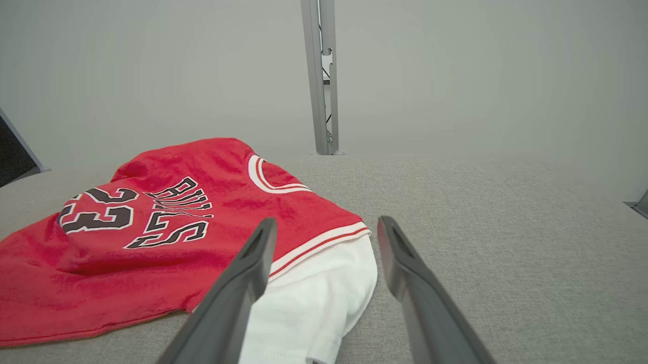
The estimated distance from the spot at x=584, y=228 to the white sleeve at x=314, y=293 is 28 cm.
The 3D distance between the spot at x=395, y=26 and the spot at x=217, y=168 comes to 49 cm.
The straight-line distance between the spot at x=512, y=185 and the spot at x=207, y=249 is 36 cm.
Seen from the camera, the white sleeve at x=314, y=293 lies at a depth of 18 cm.
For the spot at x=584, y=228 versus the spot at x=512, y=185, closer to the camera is the spot at x=584, y=228.
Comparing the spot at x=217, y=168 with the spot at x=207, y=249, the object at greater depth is the spot at x=217, y=168.
